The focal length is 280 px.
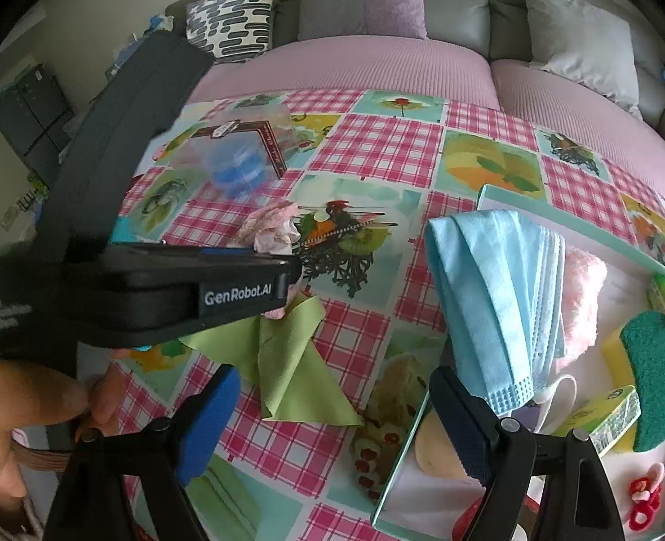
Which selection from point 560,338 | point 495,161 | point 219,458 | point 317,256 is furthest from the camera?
point 495,161

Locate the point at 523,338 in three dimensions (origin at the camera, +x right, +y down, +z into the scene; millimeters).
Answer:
(77, 26, 90)

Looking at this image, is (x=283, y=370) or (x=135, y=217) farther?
(x=135, y=217)

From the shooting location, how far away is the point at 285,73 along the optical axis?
487mm

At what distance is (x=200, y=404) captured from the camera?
7.9 cm

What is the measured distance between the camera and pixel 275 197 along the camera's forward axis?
254mm

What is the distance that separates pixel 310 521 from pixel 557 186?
13.98 inches

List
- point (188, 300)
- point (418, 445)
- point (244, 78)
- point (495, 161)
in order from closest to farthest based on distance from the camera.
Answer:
point (188, 300), point (418, 445), point (495, 161), point (244, 78)

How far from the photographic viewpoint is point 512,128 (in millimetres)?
266

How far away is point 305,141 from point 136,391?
0.310m

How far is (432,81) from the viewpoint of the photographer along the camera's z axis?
0.375 meters

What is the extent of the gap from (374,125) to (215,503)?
38.8 centimetres

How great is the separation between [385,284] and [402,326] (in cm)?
3.2

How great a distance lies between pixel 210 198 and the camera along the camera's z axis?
0.275m

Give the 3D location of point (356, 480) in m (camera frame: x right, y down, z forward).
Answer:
(0.014, 0.119, 0.124)

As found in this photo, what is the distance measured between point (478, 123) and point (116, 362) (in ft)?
1.566

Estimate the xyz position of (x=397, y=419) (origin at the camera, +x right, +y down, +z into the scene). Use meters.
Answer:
(0.038, 0.085, 0.139)

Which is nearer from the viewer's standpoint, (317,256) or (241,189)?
(317,256)

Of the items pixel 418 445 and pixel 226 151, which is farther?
pixel 226 151

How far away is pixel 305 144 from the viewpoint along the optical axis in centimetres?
29.5

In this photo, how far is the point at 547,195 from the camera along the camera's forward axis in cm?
20.3

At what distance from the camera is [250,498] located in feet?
0.397

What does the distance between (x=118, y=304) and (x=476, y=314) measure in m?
0.117
